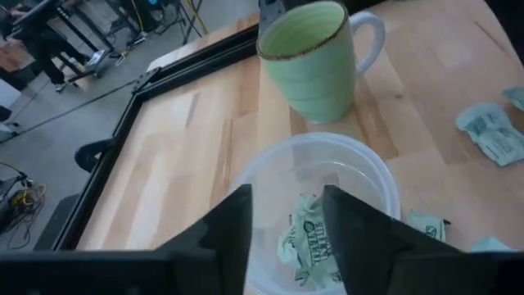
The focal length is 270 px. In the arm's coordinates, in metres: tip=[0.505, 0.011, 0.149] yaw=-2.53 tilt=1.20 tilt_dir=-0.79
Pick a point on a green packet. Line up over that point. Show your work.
Green packet: at (307, 241)
Where the gripper would land: (327, 260)
Error right in the picture: about -0.009 m
Error up in the picture: about 0.013 m
Picture right, in the arm's axes = (cos(yaw), sin(yaw)) = (cos(-2.53), sin(-2.53)) = (-0.819, -0.574)
Picture up, in the arm's axes = (-sin(yaw), cos(yaw)) = (0.574, -0.819)
Move = error right * picture right + error up * picture up = -0.009 * (-0.819, -0.574) + 0.013 * (0.574, -0.819) = (0.015, -0.005) m
Goal = tip + move = (0.505, 0.011) + (0.015, -0.005) = (0.520, 0.006) m
Distance to move = sqrt(0.015^2 + (-0.005)^2) = 0.016 m
Lined up before the move (within 0.02 m)? 0.016 < 0.02, so yes
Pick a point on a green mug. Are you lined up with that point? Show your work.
Green mug: at (311, 61)
Where the gripper would land: (327, 260)
Error right in the picture: about 0.023 m (as if seen from straight overhead; perspective puts the point's pixel left of the landing spot)
Error up in the picture: about 0.149 m
Picture right, in the arm's axes = (cos(yaw), sin(yaw)) = (cos(-2.53), sin(-2.53)) = (-0.819, -0.574)
Picture up, in the arm's axes = (-sin(yaw), cos(yaw)) = (0.574, -0.819)
Move = error right * picture right + error up * picture up = 0.023 * (-0.819, -0.574) + 0.149 * (0.574, -0.819) = (0.067, -0.135) m
Goal = tip + move = (0.505, 0.011) + (0.067, -0.135) = (0.572, -0.124) m
Distance to move = sqrt(0.067^2 + (-0.135)^2) = 0.151 m
Lined up (within 0.02 m)? 0.151 >= 0.02, so no
